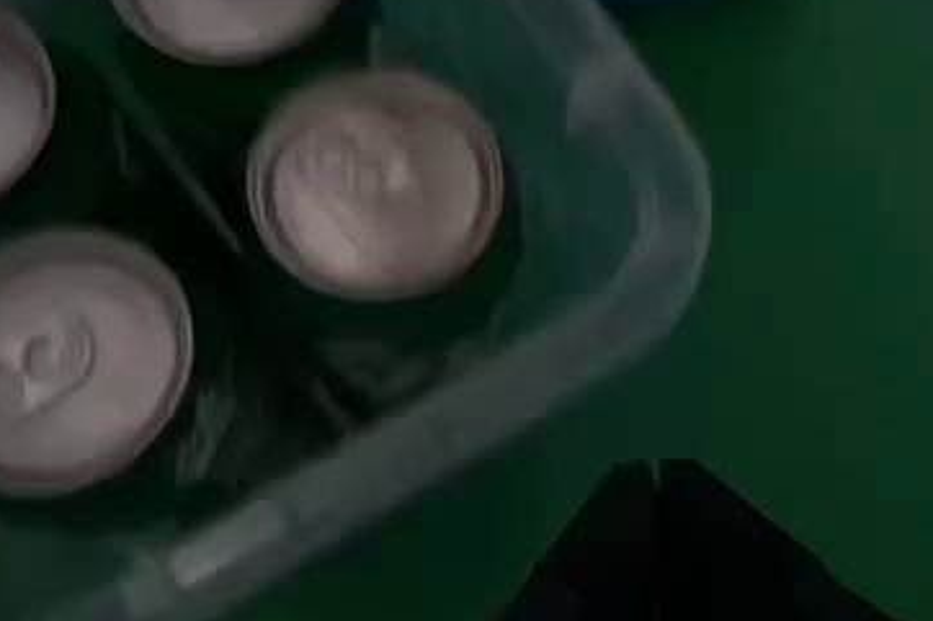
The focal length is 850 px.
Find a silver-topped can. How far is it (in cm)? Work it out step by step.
Location: (50, 343)
Endpoints: (50, 230), (50, 496)
Size in the image = 496 - 230 = 266 px
Real size: about 5.5 cm
Distance from the camera = focal length * real size / size in the image = 850 * 5.5 / 266 = 17.6 cm
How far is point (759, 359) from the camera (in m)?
0.310
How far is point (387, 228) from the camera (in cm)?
17.8
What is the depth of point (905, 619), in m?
0.287
